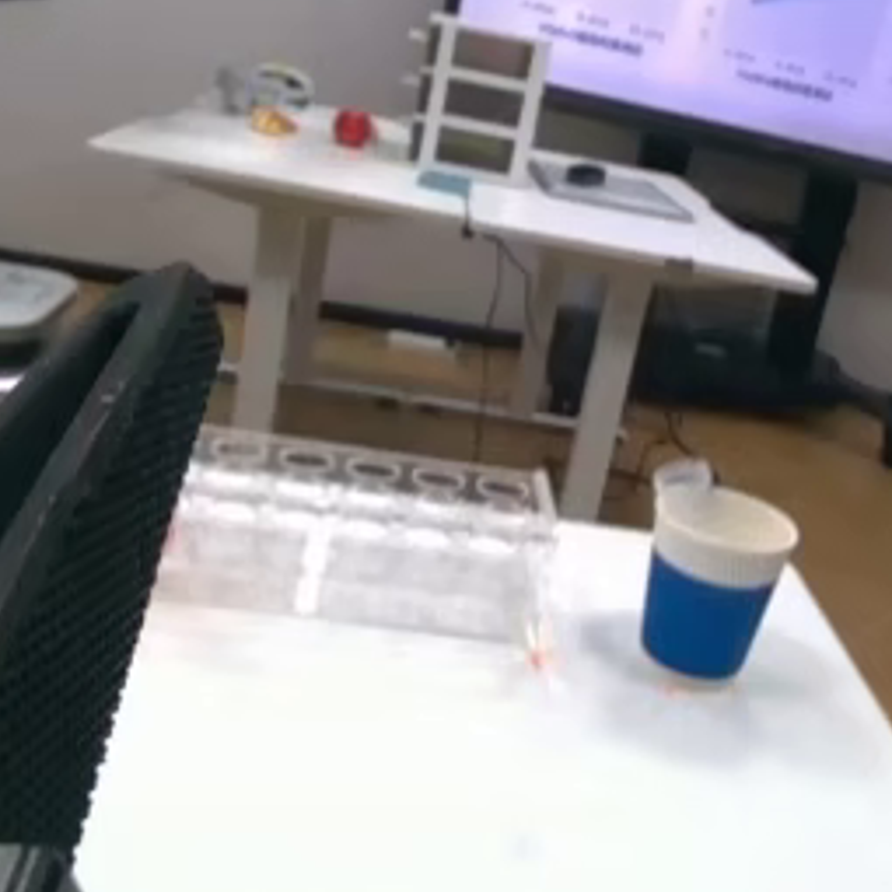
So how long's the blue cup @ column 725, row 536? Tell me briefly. 107 millimeters end to end.
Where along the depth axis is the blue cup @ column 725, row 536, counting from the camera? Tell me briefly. It's about 643 millimeters away.
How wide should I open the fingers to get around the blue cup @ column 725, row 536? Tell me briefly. I'd put it at 65 millimeters.
